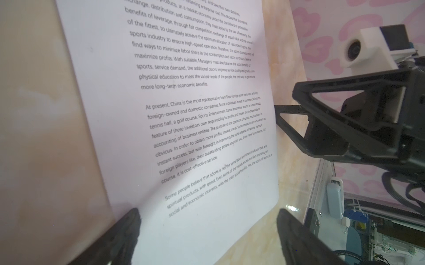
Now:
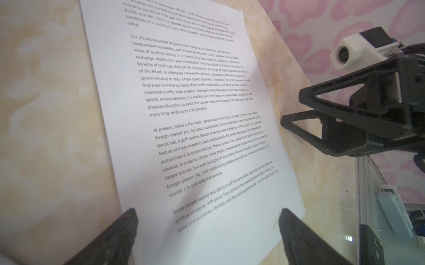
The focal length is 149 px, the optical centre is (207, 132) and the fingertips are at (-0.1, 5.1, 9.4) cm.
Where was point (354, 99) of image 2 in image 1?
[348, 104]
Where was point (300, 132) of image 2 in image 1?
[284, 126]
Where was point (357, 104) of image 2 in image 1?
[349, 111]
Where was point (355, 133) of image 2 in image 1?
[338, 140]
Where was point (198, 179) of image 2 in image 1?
[193, 164]
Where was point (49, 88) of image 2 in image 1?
out of view
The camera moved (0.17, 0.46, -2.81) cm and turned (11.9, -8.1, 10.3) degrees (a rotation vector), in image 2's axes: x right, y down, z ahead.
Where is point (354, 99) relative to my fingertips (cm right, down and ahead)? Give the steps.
In image 1: (348, 104)
Lens distortion: small
With the camera's turn undone = (348, 104) rotated by (-11.9, 8.1, -10.3) degrees = (382, 104)
Parallax in x = 382 − 354 = 28 px
Pixels from centre = 382 − 207 = 175 px
Depth = (focal length × move right − pixels from centre × move ahead) ÷ parallax = (149 × 0.17 − 175 × (-2.81)) ÷ 28 = (25.33 − (-491.75)) ÷ 28 = 517.08 ÷ 28 = 18.5 cm
Right of the camera ≈ 18.5 cm
Down from the camera ≈ -3.9 cm
From the fingertips = (right, down, depth) − fingertips = (18.5, -3.9, 18.5) − (-0.1, 5.1, 9.4) = (18.6, -9.0, 9.1) cm
Between the fingers? no
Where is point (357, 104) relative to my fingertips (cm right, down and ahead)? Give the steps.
In image 1: (349, 111)
Lens distortion: small
With the camera's turn undone = (349, 111) rotated by (-11.9, 8.1, -10.3) degrees = (386, 111)
Parallax in x = 386 − 357 = 29 px
Pixels from centre = 386 − 207 = 179 px
Depth = (focal length × move right − pixels from centre × move ahead) ÷ parallax = (149 × 0.17 − 179 × (-2.81)) ÷ 29 = (25.33 − (-502.99)) ÷ 29 = 528.32 ÷ 29 = 18.2 cm
Right of the camera ≈ 18.4 cm
Down from the camera ≈ -3.2 cm
From the fingertips = (right, down, depth) − fingertips = (18.4, -3.2, 18.2) − (-0.1, 5.1, 9.4) = (18.5, -8.3, 8.8) cm
Between the fingers? no
